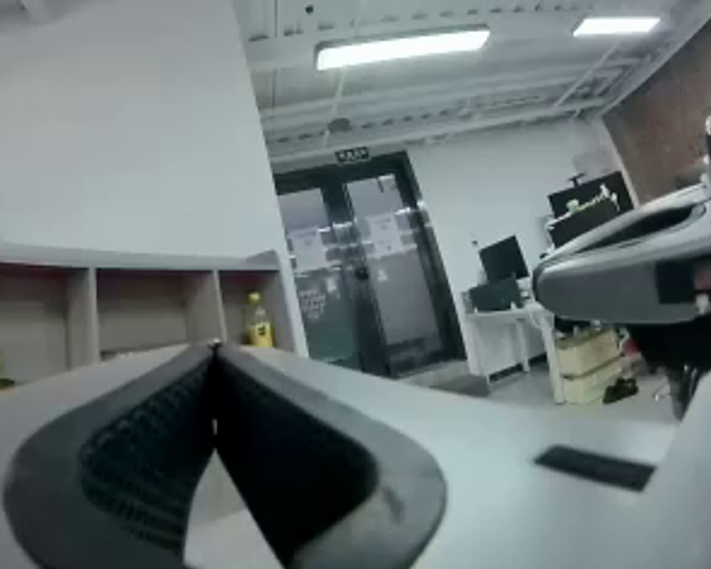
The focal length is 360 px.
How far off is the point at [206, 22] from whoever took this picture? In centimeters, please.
About 118.5cm.
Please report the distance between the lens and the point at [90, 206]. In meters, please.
It's 1.007m away.
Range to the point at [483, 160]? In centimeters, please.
Its depth is about 449.1cm.
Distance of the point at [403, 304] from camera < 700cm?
yes
